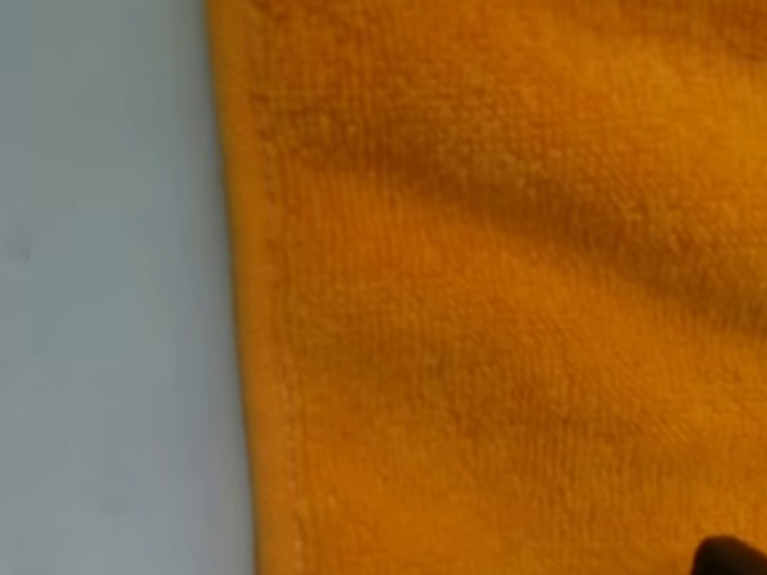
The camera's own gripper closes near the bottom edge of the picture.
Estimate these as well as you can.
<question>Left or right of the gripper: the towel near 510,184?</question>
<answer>Right.</answer>
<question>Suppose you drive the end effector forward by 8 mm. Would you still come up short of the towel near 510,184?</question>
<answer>Yep.</answer>
